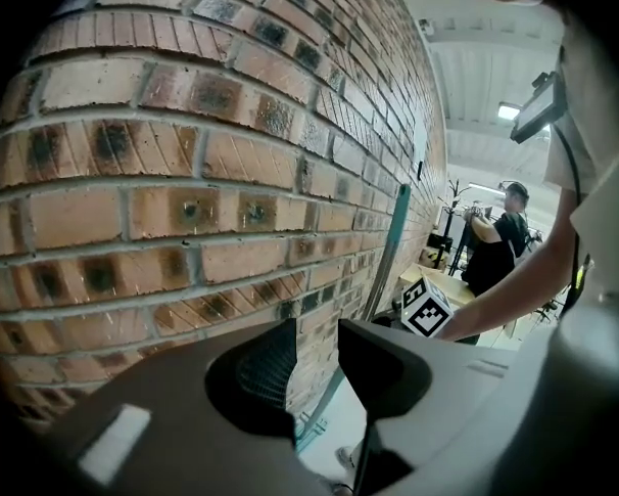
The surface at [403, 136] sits 0.42 m from the camera.
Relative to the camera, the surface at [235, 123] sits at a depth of 0.13 m.
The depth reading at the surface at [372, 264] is 0.52 m.
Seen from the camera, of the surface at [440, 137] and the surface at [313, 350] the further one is the surface at [440, 137].
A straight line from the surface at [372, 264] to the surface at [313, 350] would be 0.35 m long.
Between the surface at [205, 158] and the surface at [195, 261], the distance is 0.11 m.
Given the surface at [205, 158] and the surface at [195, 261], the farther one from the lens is the surface at [195, 261].
